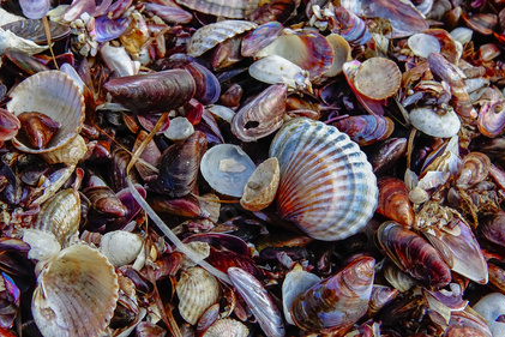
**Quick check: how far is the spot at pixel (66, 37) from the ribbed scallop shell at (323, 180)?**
About 0.080 metres.

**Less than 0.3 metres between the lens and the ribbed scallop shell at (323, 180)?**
Yes.

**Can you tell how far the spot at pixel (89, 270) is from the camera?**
About 0.151 metres.

